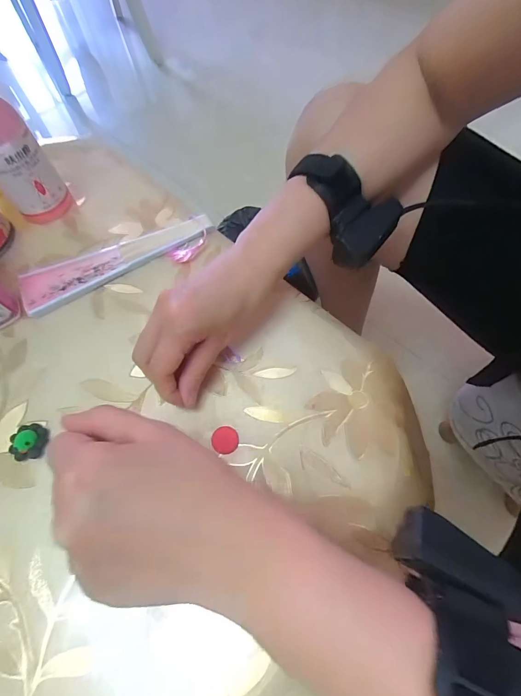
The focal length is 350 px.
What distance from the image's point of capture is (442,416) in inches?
31.58

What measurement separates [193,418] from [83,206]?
0.305 meters

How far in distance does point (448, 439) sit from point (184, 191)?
961mm

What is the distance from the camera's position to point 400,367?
83.7 centimetres

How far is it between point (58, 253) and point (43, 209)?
0.055 metres

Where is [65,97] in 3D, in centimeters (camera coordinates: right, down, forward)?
(-72.9, -93.3, 132.1)

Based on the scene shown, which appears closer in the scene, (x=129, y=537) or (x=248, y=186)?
(x=129, y=537)

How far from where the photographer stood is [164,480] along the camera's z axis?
0.550ft

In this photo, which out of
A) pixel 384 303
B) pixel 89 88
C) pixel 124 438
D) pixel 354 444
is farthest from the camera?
pixel 89 88

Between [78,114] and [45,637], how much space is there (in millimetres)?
1705

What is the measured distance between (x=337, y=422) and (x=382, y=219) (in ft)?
0.602

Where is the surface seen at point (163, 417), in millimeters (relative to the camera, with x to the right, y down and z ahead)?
(-85, 61, 310)

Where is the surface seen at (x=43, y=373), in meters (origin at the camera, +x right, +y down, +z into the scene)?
(-0.206, 0.024, 0.336)

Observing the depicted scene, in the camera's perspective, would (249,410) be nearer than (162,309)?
No

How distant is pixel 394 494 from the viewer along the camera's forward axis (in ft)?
0.901

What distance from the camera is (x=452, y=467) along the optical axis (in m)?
0.767

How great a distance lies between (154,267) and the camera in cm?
37.5

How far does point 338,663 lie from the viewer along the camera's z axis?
15.0 cm

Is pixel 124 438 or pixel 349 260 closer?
pixel 124 438

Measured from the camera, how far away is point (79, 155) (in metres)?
0.441

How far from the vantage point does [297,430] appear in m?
0.300

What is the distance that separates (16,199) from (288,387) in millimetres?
352

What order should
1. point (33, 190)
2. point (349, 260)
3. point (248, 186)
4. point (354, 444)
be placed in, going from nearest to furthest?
point (354, 444) → point (349, 260) → point (33, 190) → point (248, 186)
